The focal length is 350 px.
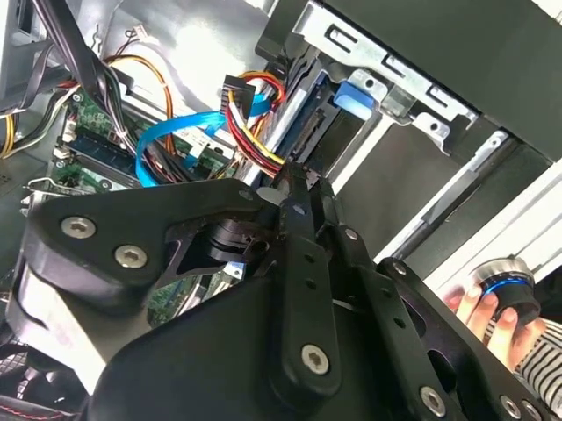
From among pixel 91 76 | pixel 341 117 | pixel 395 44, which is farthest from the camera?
pixel 91 76

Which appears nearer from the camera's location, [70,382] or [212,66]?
[212,66]

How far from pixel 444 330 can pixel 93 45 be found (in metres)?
0.259

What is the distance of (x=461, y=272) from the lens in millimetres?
409

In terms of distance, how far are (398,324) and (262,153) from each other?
10.1 centimetres

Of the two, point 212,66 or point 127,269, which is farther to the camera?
point 212,66

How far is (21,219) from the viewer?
0.337 m

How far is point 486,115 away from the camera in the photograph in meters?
0.137

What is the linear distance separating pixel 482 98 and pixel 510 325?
33.1 centimetres

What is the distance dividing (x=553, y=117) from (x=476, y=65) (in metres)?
0.040

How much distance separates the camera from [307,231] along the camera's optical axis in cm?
10.8

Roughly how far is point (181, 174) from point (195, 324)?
212mm

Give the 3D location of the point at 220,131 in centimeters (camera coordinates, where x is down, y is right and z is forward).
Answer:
(-7.1, -5.3, 31.7)

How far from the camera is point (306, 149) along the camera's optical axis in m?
0.168

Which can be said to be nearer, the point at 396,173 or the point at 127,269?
the point at 127,269

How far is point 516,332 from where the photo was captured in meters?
0.399

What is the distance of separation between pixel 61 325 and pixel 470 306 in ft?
1.386

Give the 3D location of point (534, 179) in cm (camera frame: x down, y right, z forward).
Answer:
(-1.3, 11.0, 14.8)

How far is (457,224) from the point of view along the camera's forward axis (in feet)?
0.531

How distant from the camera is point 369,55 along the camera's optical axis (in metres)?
0.129

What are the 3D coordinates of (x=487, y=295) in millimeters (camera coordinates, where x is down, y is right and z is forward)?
(96, 231, 383)

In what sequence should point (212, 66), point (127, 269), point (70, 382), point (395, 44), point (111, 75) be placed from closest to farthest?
point (127, 269), point (395, 44), point (111, 75), point (212, 66), point (70, 382)

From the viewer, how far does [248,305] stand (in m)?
0.077
